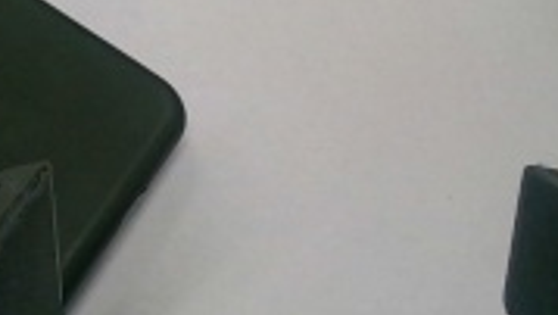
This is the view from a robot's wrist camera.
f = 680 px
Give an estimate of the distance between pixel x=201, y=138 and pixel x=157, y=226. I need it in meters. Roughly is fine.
0.03 m
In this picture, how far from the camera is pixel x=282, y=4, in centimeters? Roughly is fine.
23 cm
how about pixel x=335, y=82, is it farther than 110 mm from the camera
yes
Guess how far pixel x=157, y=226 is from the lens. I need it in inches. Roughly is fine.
7 in
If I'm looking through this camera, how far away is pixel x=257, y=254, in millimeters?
176 mm
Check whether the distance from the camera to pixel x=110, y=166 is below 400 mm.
yes
